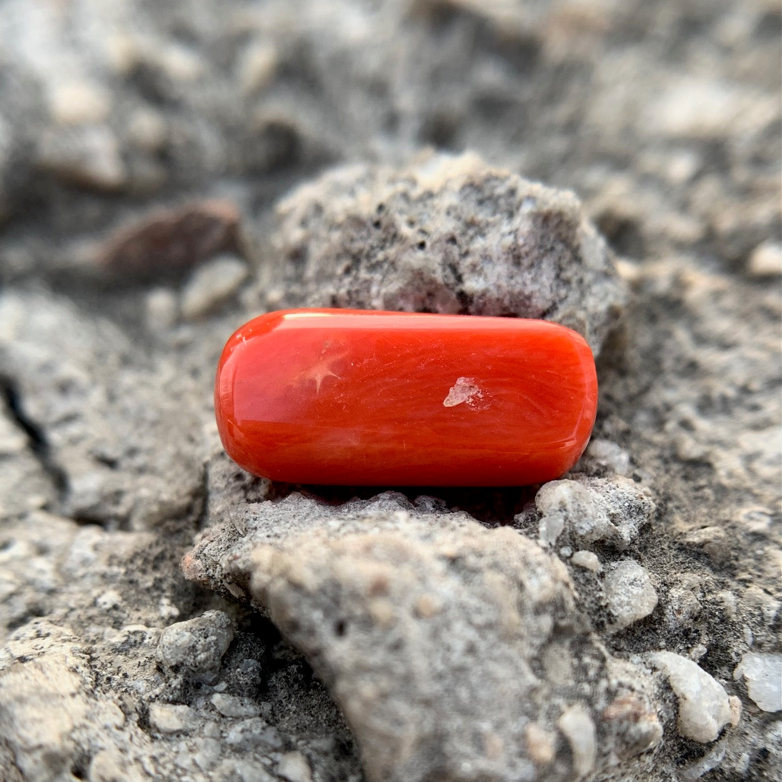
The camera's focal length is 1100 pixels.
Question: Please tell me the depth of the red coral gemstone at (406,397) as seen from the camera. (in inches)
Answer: 1.7 in.

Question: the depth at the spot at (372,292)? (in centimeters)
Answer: 4.7 cm.

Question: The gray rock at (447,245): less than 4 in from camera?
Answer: Yes.

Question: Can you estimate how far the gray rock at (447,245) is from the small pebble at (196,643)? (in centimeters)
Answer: 1.9 cm.

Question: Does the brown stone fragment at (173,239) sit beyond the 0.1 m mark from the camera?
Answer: No.

